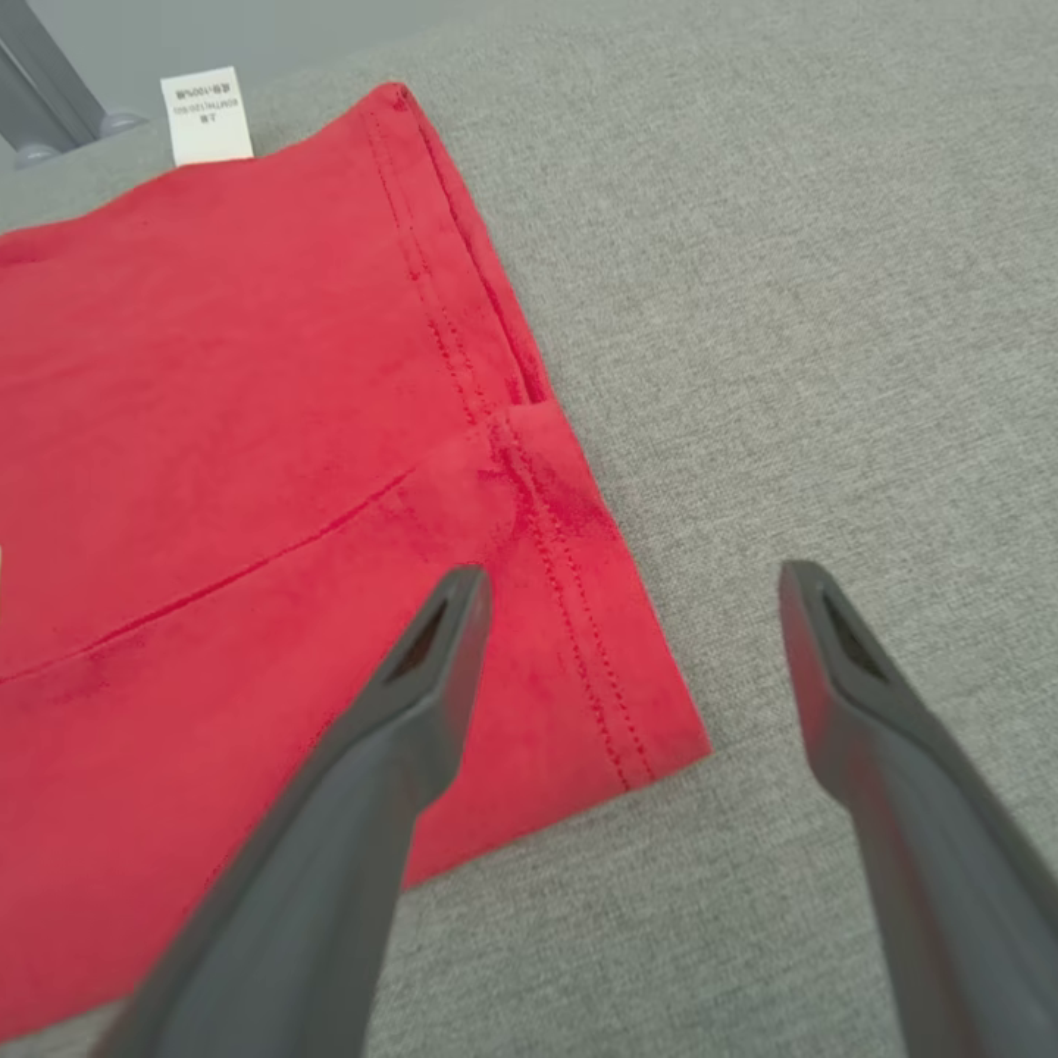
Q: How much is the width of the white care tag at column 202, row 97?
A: 2.5 cm
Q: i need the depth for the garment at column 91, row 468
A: 18.9 cm
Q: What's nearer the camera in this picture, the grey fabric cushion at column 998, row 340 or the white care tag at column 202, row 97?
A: The grey fabric cushion
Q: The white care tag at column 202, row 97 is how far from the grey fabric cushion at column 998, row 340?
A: 26.5 cm
